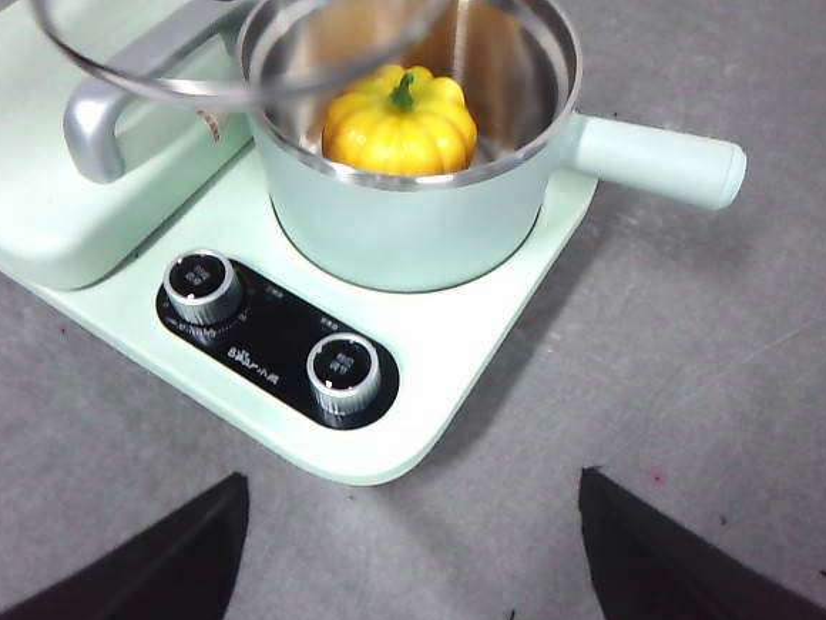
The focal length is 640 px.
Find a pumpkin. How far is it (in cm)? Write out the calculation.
Location: (400, 126)
Edge pixels: (326, 116), (477, 125)
Apparent size = sqrt((477 - 326)^2 + (125 - 116)^2) = 151 px
True size: about 7.7 cm
Distance = focal length * true size / apparent size = 640 * 7.7 / 151 = 32.6 cm
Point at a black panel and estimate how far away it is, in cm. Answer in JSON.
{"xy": [279, 342], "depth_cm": 31.5}
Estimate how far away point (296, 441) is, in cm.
29.2
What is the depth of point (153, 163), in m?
0.328
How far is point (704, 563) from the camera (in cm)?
8.6
